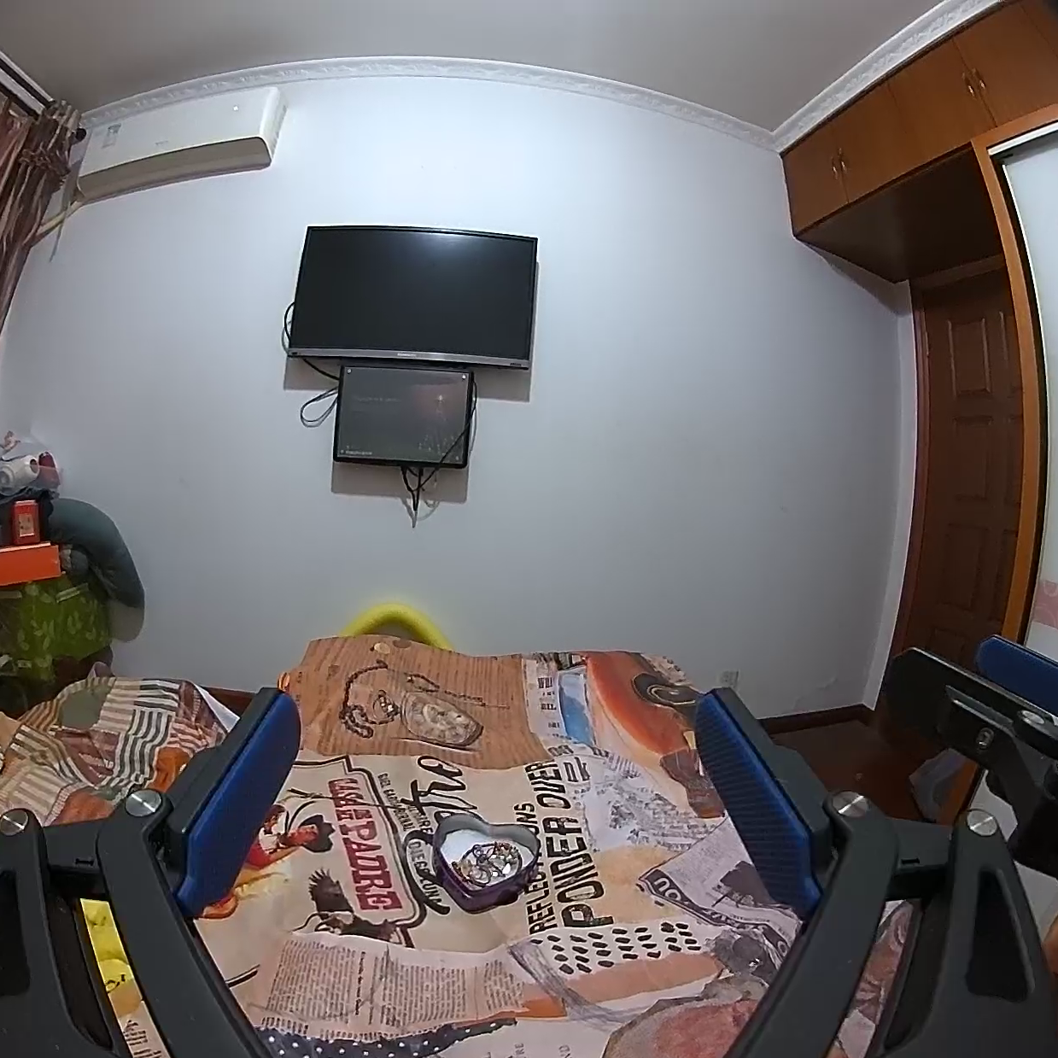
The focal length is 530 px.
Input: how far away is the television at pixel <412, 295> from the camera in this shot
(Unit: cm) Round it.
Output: 144 cm.
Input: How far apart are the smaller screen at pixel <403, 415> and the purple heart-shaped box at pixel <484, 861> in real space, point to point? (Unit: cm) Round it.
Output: 128 cm.
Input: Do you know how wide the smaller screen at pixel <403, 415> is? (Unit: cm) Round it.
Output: 41 cm.
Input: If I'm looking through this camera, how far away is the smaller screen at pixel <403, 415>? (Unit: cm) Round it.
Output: 148 cm.
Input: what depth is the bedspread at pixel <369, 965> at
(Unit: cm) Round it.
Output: 30 cm.
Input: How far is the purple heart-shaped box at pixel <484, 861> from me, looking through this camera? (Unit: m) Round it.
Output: 0.44 m.
